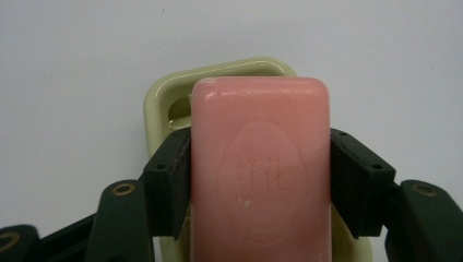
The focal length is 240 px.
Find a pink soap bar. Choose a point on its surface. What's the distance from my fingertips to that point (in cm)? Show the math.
Where the fingertips would meet: pixel (251, 146), depth ~ 11.4 cm
Pink soap bar: pixel (261, 201), depth ~ 7.7 cm
Forward = object depth - fingertip depth = 7.7 - 11.4 = -3.7 cm
Right of the fingertips ~ 0.0 cm
Down from the fingertips ~ 1.5 cm
Distance = sqrt(forward**2 + right**2 + down**2) = sqrt((-3.7)**2 + 0.0**2 + 1.5**2) = 4.0 cm
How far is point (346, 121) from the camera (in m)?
0.154
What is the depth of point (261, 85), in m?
0.082
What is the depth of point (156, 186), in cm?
6.7
